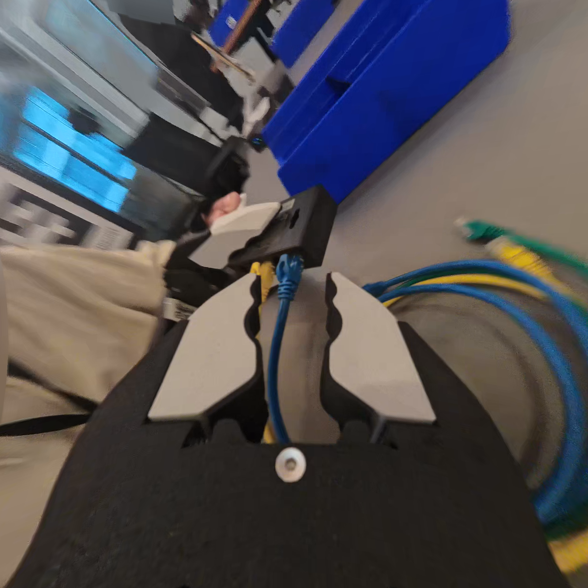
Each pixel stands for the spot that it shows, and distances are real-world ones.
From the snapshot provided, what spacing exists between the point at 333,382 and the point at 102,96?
5.857 meters

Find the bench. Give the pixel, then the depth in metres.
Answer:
(445,159), 0.262 metres

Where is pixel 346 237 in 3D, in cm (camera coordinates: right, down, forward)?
(6.8, -7.3, 31.8)

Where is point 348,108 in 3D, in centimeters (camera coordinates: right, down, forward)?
(6.1, -20.5, 27.3)

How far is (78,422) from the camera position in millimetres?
287

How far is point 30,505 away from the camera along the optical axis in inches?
8.69

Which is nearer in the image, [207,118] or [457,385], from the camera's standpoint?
[457,385]

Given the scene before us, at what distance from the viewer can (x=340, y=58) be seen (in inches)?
15.44

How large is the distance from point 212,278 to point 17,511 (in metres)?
0.263

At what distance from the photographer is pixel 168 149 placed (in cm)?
121.2

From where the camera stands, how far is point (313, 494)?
4.5 cm

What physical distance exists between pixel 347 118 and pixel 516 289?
243mm

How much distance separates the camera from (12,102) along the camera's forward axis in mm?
3341

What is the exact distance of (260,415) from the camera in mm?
255

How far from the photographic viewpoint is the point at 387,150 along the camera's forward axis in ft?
1.054

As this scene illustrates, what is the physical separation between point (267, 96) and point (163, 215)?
362.1cm

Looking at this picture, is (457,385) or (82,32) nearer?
(457,385)

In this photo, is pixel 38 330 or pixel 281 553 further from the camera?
pixel 38 330
